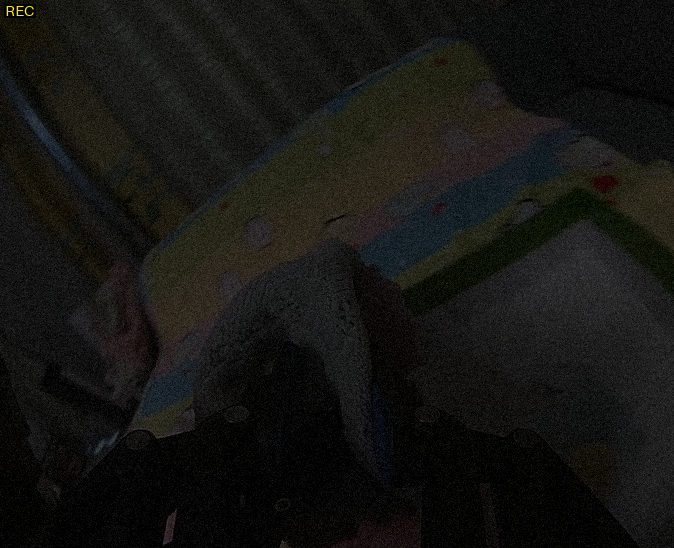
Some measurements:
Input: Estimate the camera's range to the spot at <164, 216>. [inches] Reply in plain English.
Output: About 43.4 in.
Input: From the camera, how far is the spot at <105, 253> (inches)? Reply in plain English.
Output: It's about 44.0 in away.
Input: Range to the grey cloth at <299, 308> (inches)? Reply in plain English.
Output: The depth is 4.5 in.
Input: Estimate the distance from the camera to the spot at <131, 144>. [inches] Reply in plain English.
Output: Estimated at 37.5 in.
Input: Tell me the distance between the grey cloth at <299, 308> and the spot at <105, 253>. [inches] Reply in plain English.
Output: Roughly 54.3 in in a straight line.
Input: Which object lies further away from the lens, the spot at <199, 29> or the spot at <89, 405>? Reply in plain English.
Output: The spot at <89, 405> is further away.
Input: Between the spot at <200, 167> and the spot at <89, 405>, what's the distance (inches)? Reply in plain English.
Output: Close to 46.9 in.
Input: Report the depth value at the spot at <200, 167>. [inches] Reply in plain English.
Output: 39.5 in, roughly.
